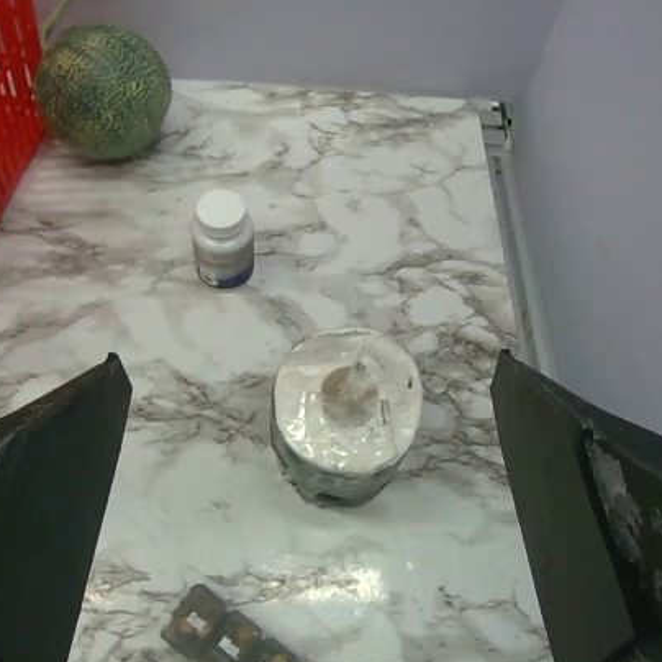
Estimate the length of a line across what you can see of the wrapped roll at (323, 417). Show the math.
True size ≈ 9.4 cm
Endpoints: (271, 417), (420, 417)
Size in the image = 420 − 271 = 149 px
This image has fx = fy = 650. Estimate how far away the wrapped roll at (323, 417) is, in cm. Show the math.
Depth = focal length × true size / size in the image = 650 × 9.4 / 149 = 41.0 cm
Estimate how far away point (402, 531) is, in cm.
47.4
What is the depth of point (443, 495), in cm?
49.0
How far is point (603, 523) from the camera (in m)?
0.09
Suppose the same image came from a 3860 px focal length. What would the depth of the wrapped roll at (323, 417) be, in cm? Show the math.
Depth = focal length × true size / size in the image = 3860 × 9.4 / 149 = 243.5 cm
